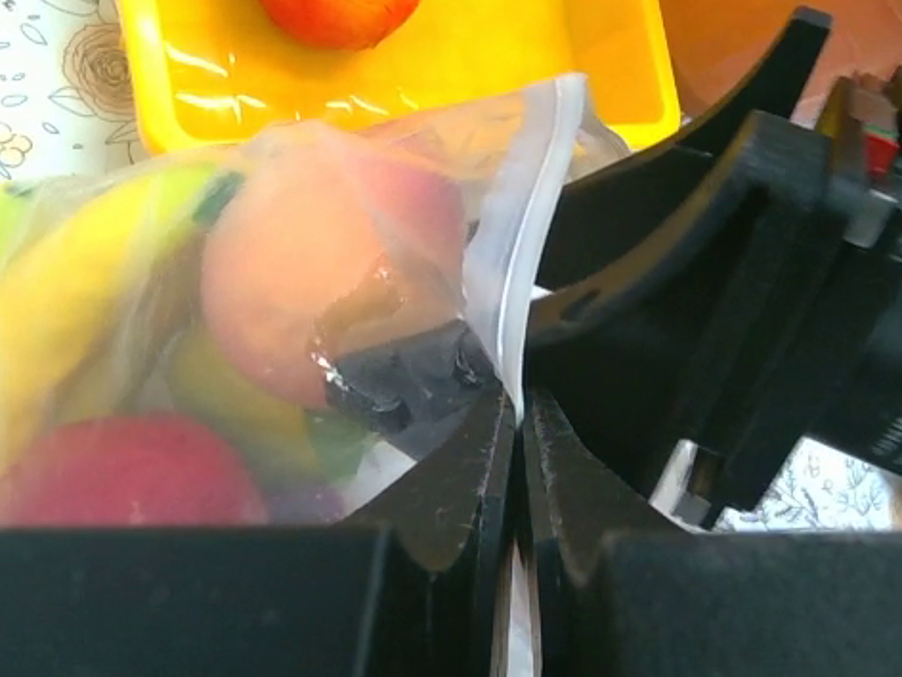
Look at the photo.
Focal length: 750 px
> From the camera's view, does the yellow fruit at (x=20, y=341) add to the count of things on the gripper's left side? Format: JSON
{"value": "yes"}
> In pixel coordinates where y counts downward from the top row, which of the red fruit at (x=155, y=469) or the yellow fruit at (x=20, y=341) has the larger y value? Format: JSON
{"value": "the red fruit"}
